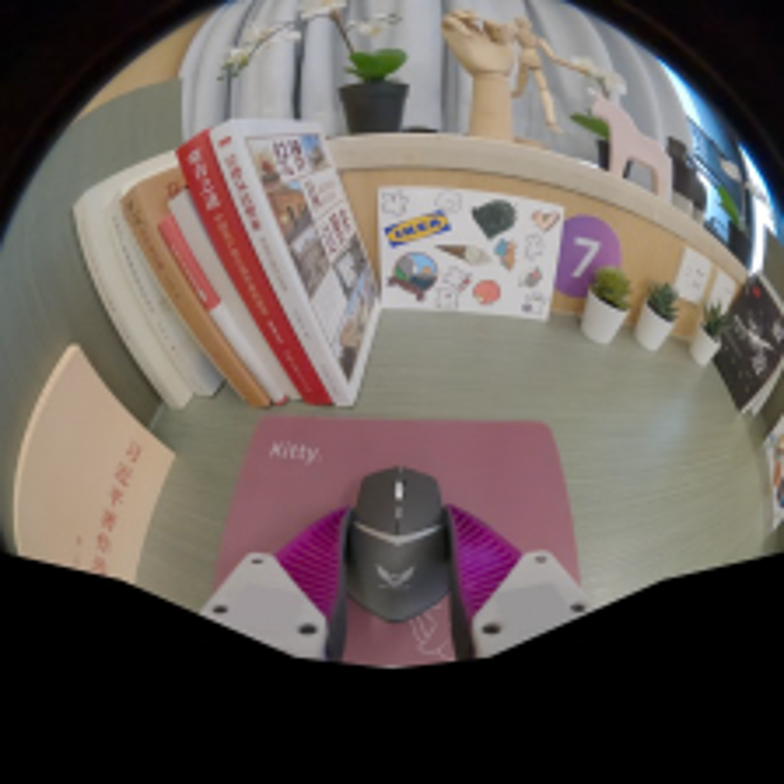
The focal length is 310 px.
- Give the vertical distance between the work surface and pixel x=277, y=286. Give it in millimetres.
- 124 mm
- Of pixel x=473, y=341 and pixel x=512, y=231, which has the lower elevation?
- pixel x=473, y=341
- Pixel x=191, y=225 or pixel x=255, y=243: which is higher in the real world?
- pixel x=191, y=225
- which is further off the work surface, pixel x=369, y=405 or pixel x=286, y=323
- pixel x=286, y=323
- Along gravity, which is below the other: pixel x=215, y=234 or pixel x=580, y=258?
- pixel x=580, y=258
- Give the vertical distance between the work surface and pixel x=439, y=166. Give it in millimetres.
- 175 mm
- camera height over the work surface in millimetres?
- 213 mm
